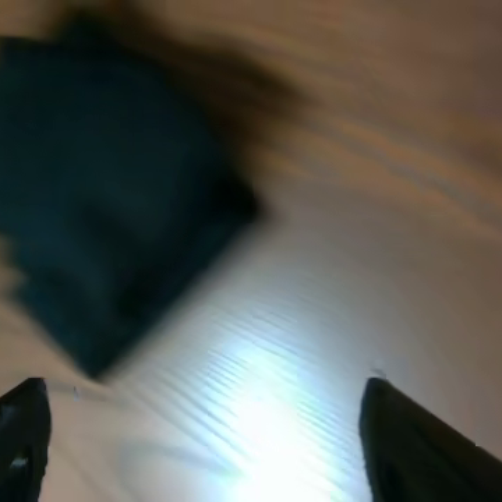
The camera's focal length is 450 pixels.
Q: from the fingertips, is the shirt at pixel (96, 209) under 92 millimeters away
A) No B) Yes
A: A
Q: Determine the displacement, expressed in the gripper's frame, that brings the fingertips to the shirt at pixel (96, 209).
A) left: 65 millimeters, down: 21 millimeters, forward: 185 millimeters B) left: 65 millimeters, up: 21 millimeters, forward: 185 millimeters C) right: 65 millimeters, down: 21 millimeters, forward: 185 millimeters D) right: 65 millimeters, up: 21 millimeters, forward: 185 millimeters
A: A
